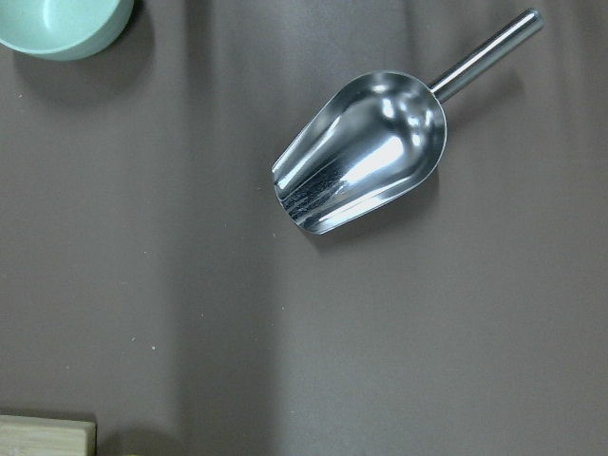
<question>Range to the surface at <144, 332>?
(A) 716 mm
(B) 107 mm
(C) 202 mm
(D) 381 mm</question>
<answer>(D) 381 mm</answer>
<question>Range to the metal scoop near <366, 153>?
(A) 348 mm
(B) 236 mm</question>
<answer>(A) 348 mm</answer>
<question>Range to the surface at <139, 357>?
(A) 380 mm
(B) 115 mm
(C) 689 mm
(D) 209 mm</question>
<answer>(A) 380 mm</answer>
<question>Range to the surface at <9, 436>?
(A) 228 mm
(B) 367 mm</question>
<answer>(B) 367 mm</answer>
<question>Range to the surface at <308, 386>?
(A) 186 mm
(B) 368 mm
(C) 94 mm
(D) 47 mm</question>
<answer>(B) 368 mm</answer>
